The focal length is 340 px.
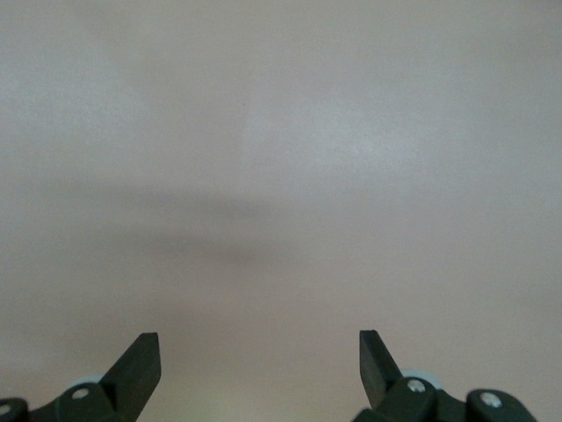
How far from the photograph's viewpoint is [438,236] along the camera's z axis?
613mm

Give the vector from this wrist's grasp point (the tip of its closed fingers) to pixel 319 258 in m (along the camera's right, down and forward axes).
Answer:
(0.077, 0.026, 0.467)

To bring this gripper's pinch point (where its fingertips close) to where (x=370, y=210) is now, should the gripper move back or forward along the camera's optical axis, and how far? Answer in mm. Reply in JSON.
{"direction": "forward", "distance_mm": 450}

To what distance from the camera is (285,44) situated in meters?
0.58

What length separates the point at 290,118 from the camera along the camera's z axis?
0.60 meters

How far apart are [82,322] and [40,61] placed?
0.49 metres

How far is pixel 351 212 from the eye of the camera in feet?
2.02

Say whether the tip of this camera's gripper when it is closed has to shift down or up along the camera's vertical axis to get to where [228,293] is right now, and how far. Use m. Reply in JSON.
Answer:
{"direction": "down", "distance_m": 0.095}

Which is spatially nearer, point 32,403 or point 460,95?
point 460,95

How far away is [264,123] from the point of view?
601 mm

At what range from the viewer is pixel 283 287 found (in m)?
0.64

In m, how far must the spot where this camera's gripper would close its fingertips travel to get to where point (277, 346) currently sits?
0.53

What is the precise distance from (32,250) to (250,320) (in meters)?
0.45

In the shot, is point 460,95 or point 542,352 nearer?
point 460,95

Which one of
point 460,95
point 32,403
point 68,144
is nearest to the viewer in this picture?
point 460,95

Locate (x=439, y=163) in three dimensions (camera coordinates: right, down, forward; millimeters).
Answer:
(275, -85, 595)

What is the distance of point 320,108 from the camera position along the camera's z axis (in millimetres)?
592

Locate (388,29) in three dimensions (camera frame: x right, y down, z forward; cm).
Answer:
(17.7, -30.8, 56.7)

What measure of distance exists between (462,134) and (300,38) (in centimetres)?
32.5

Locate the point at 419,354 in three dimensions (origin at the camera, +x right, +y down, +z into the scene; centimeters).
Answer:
(26.1, 27.3, 64.8)

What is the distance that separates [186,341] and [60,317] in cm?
25.9

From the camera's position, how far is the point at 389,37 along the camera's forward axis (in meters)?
0.57

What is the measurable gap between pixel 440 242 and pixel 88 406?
0.62 m

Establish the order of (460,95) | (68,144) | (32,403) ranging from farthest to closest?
(32,403) → (68,144) → (460,95)

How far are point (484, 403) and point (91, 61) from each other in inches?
28.27

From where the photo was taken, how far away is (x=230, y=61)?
58.8 centimetres

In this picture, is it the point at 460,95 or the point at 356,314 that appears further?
the point at 356,314
